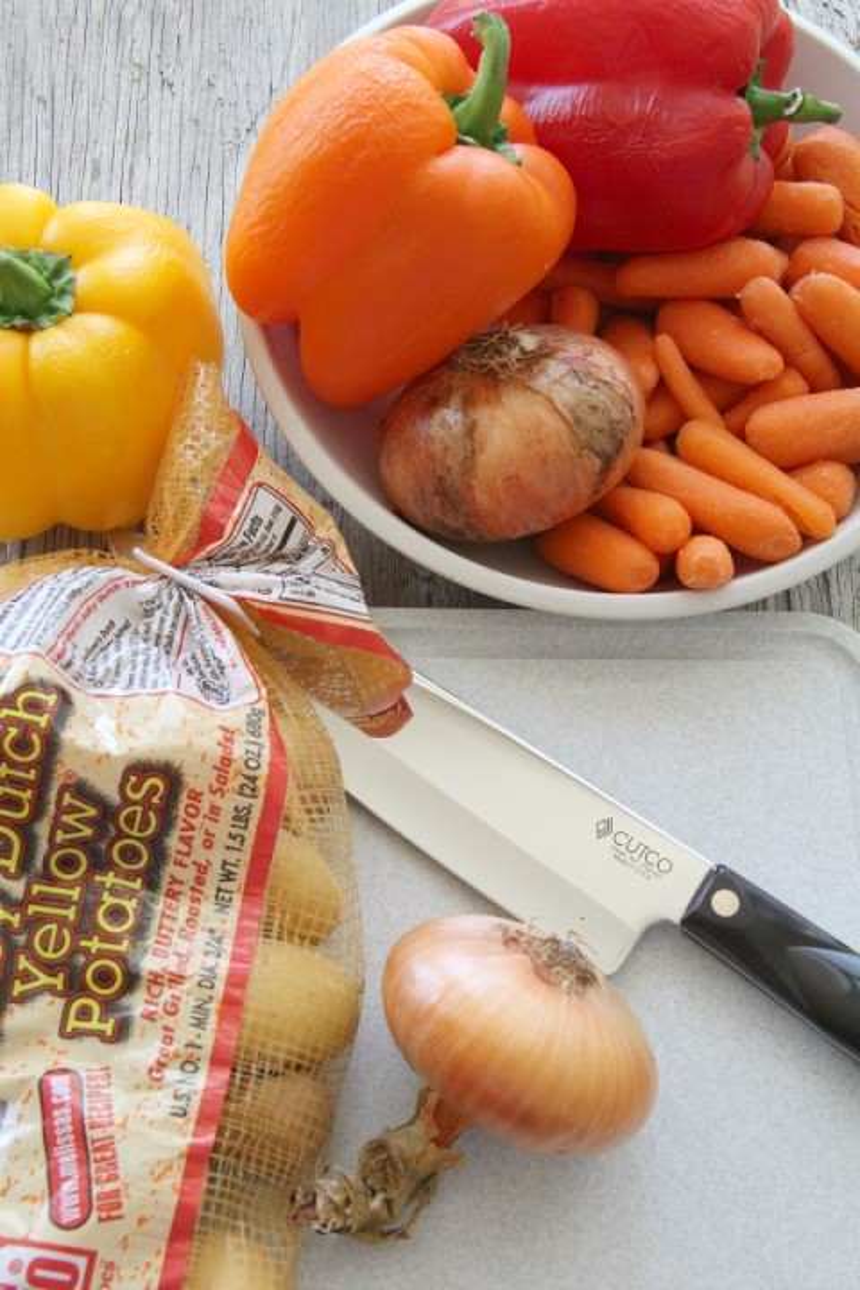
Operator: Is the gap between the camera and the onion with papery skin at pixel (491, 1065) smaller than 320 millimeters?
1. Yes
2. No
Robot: 2
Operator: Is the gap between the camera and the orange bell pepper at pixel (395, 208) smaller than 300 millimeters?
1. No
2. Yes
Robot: 1
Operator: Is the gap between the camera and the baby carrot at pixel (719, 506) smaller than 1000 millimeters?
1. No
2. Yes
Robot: 2
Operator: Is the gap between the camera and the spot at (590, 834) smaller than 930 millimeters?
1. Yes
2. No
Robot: 1
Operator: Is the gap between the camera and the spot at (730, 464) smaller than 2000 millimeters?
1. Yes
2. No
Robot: 1
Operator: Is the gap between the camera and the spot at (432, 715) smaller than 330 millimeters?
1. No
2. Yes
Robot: 1
